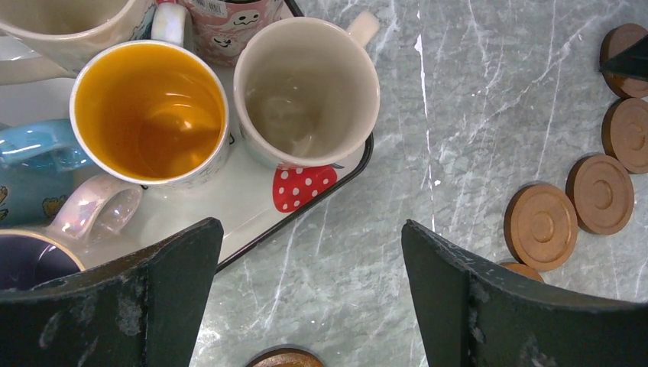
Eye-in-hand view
If the gripper moves 19 cm in the direction it points, is it still short of the tray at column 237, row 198, or not? -> no
Can you confirm the tray lies to the right of the end effector? -> no
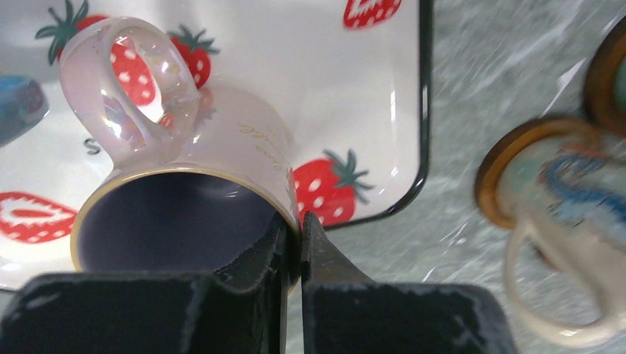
If the gripper moves 1 cm in the direction it points, is it still short of the cup at column 181, row 208, or not? -> yes
Can you confirm the cup at column 181, row 208 lies to the right of the end effector? -> no
